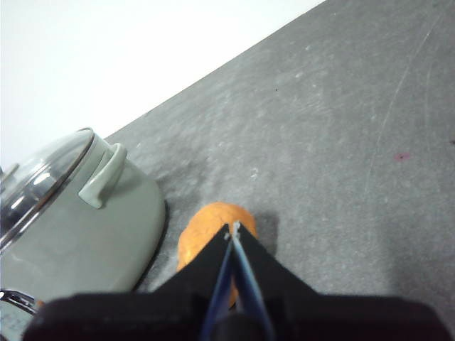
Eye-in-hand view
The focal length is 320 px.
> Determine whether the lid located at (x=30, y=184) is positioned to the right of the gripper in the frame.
no
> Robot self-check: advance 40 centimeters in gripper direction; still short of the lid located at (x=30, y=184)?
no
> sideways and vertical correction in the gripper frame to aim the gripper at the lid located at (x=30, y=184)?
left by 20.2 centimeters, then down by 5.8 centimeters
